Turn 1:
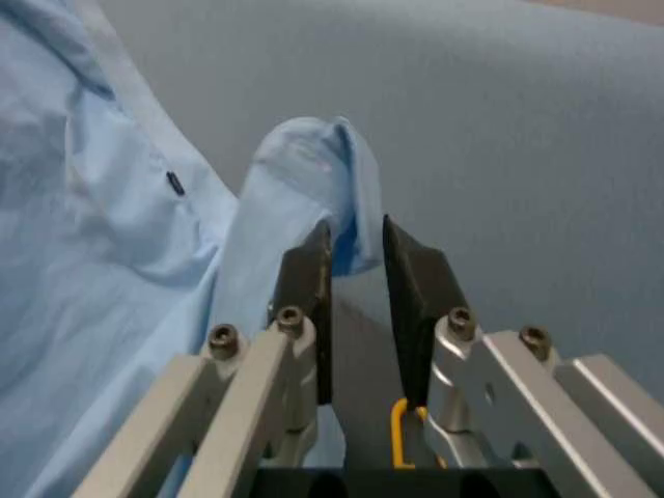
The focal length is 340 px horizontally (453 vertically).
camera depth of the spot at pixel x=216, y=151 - 0.692 m
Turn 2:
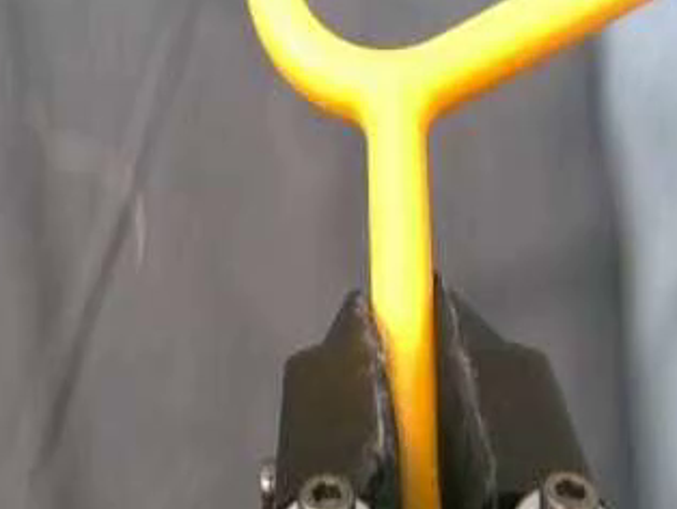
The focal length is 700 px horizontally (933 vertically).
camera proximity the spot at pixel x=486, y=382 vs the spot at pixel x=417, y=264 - the spot at pixel x=486, y=382
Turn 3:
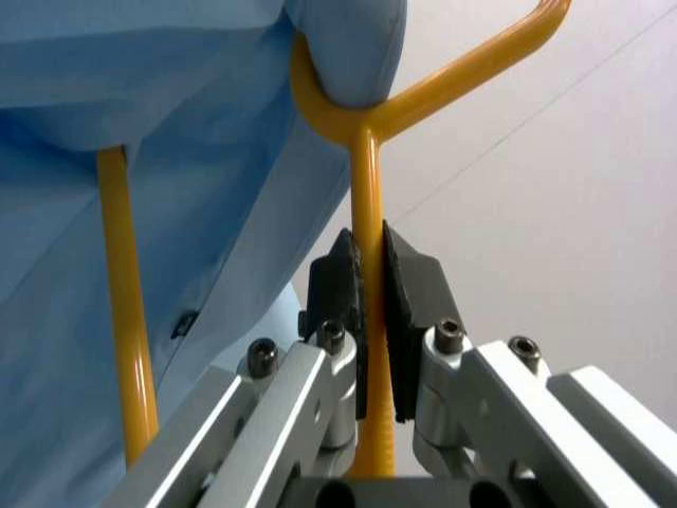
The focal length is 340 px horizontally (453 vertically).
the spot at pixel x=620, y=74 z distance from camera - 0.600 m
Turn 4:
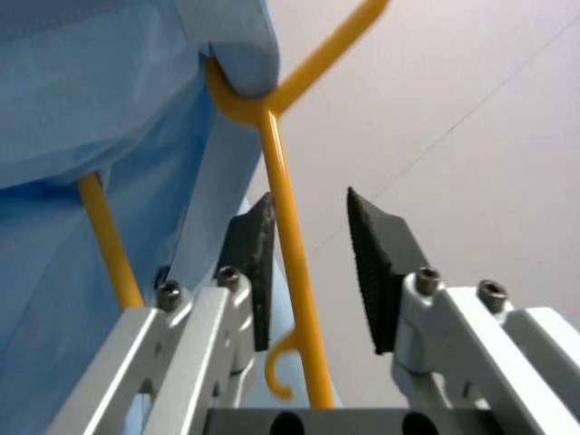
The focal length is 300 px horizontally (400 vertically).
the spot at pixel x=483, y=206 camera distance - 0.604 m
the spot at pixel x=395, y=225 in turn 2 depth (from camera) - 0.130 m
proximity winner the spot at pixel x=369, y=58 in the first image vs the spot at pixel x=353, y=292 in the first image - the spot at pixel x=369, y=58 in the first image
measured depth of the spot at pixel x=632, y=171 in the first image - 0.347 m
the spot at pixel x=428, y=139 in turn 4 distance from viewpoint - 0.615 m
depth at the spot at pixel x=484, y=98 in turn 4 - 0.599 m
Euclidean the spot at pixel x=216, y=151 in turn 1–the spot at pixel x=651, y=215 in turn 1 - 0.676 m
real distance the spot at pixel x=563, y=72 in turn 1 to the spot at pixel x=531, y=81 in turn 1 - 0.031 m
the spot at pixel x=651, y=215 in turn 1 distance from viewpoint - 0.346 m
